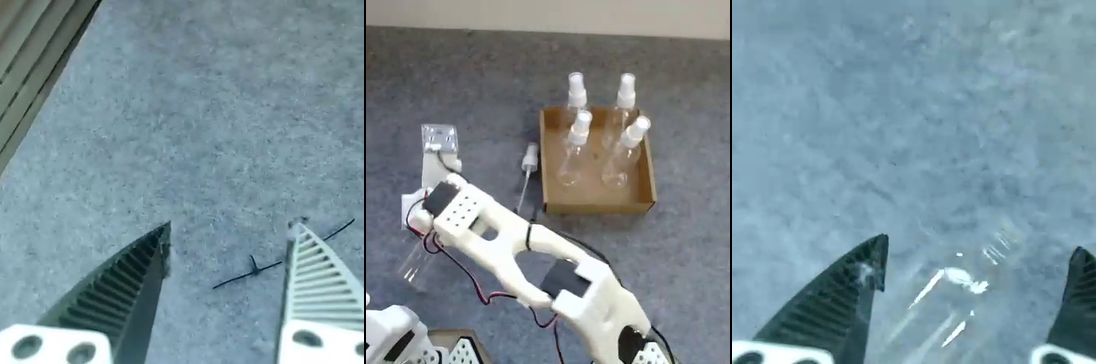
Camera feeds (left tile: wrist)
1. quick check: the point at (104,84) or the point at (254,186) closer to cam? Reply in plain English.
Looks like the point at (254,186).
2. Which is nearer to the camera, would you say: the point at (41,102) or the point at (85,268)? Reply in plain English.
It looks like the point at (85,268) is nearer.
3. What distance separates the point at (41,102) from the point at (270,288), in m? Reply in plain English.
~0.289 metres
